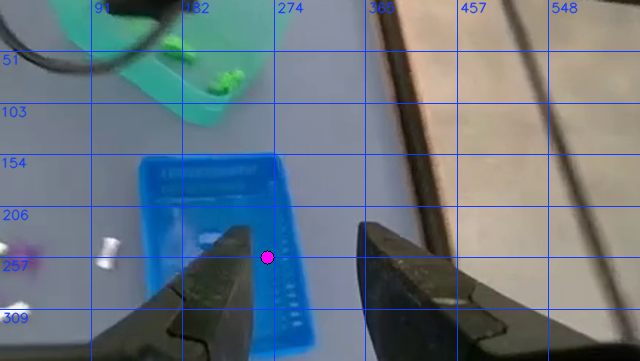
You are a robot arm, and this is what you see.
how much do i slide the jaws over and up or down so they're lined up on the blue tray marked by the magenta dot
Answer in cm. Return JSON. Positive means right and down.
{"right_cm": -0.6, "down_cm": 15.3}
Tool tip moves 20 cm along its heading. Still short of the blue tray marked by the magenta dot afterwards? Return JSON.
{"result": true}
